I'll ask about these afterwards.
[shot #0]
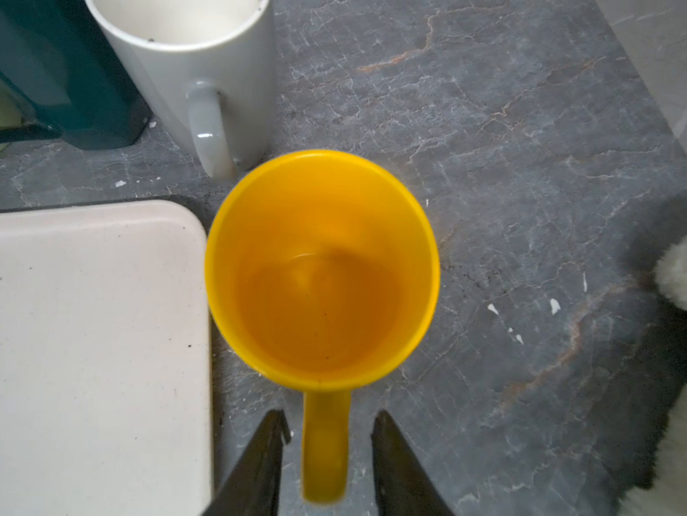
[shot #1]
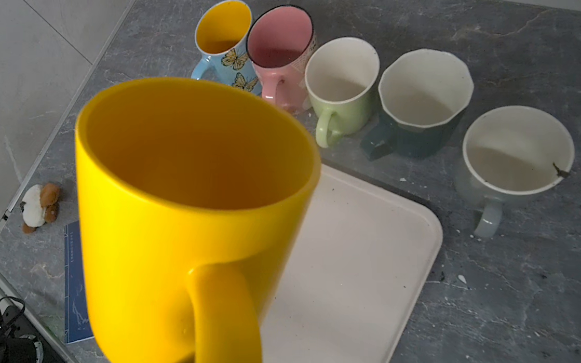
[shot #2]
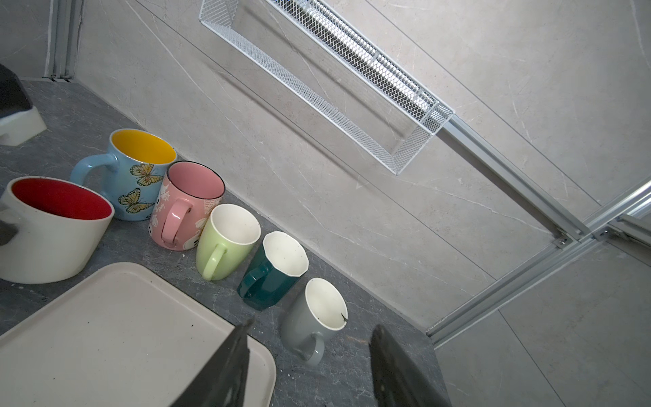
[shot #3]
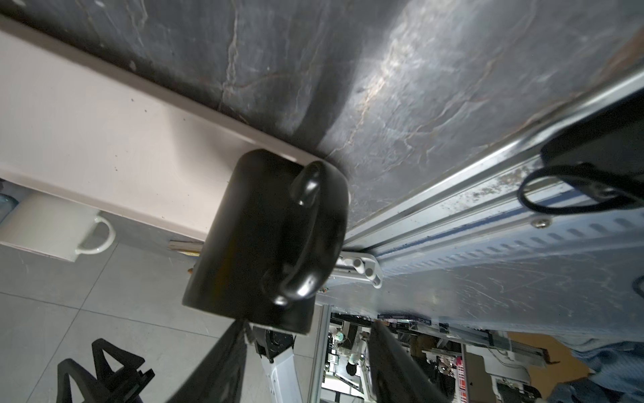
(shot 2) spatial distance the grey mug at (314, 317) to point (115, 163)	13 inches
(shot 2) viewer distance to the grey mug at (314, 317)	13 inches
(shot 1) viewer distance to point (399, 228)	18 inches
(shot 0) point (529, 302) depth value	9 inches
